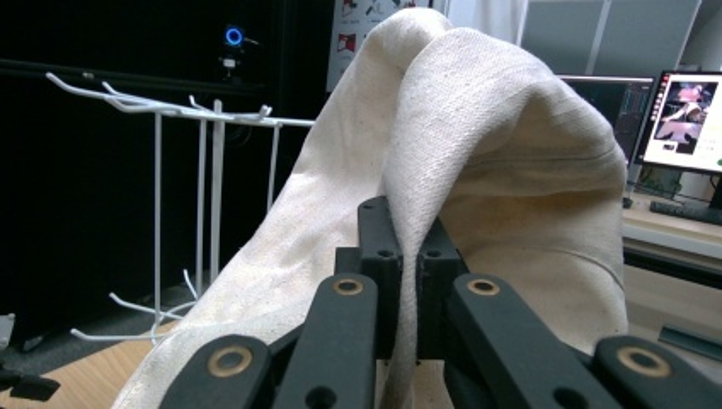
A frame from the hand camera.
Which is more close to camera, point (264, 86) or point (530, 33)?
point (264, 86)
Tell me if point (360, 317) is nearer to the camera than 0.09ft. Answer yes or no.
No.
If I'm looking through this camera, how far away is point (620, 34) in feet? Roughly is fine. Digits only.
6
